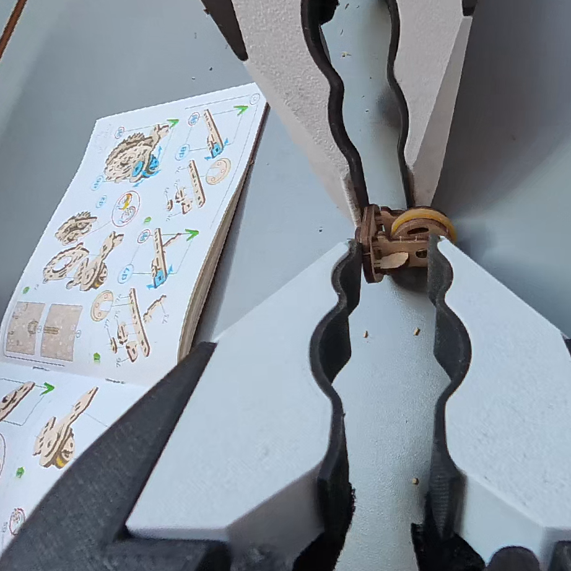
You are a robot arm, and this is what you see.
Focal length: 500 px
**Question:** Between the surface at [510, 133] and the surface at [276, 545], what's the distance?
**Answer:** 15.1 centimeters

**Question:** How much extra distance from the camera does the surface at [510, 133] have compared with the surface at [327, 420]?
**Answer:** 8.3 centimeters

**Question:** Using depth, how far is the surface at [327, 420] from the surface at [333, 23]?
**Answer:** 22.1 centimeters

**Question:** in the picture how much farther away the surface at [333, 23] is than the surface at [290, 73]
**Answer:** 9.2 centimeters

